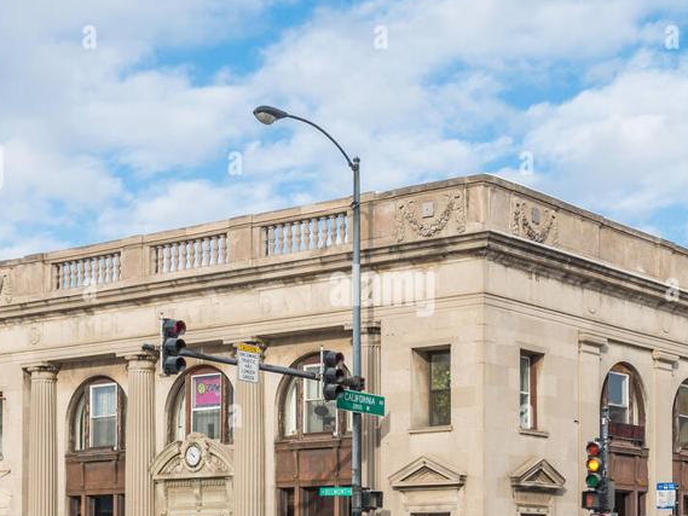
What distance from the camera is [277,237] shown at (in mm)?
38116

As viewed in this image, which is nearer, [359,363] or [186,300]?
[359,363]

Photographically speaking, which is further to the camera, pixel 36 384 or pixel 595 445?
pixel 36 384

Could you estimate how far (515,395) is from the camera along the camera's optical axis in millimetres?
34500

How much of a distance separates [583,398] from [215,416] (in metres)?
9.69

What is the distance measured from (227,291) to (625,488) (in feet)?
38.2

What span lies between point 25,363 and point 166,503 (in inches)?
259

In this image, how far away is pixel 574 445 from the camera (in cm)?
3637

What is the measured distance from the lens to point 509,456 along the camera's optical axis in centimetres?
3406

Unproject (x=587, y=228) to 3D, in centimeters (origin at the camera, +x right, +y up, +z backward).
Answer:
(620, 74, -3774)

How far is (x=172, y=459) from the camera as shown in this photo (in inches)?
1562

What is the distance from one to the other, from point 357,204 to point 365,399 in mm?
4474

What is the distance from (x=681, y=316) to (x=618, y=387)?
3.74 metres

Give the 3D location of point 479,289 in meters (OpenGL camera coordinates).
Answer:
(3.09, -0.72, -33.71)

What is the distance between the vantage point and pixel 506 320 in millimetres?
34254

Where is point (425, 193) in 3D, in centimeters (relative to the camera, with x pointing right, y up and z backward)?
(191, 151, -3497)

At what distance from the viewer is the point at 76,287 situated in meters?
42.5

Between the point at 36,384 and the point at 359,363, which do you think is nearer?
the point at 359,363

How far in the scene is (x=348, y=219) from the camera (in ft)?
120

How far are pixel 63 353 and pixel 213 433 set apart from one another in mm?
5807

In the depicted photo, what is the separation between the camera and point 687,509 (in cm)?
4139
